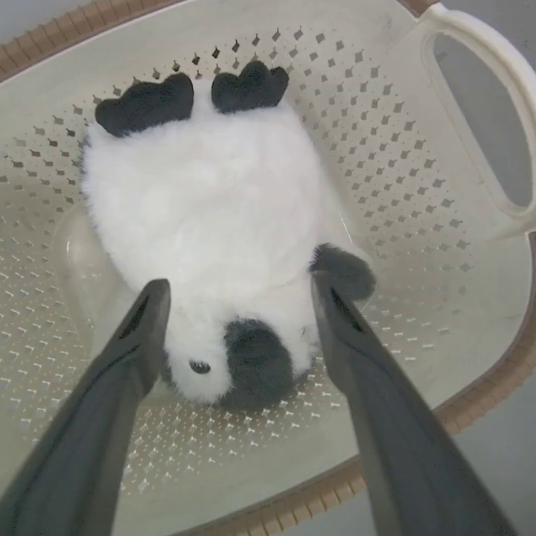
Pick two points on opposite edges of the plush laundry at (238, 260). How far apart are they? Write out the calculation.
Real size ~ 19.1 cm
Edges: (160, 81), (293, 386)
Size in the image = sqrt((293 - 160)**2 + (386 - 81)**2) = 333 px
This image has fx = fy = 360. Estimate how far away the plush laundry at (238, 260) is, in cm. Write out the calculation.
Distance = focal length * real size / size in the image = 360 * 19.1 / 333 = 20.6 cm
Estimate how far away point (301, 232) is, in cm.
20.9
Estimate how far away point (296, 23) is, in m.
0.206
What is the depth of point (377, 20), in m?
0.197
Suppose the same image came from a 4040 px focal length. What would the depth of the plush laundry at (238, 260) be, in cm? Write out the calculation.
Distance = focal length * real size / size in the image = 4040 * 19.1 / 333 = 231.7 cm
